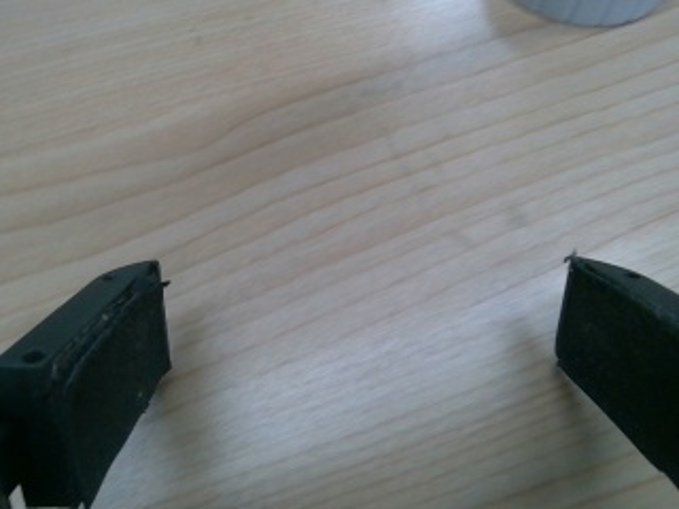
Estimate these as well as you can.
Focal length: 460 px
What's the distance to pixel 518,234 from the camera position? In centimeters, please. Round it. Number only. 12
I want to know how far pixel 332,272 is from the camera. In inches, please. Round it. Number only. 4
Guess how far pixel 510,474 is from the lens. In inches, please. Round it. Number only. 4
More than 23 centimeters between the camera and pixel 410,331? Nope
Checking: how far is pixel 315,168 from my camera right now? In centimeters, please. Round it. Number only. 13
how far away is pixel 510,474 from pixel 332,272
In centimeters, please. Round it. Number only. 6
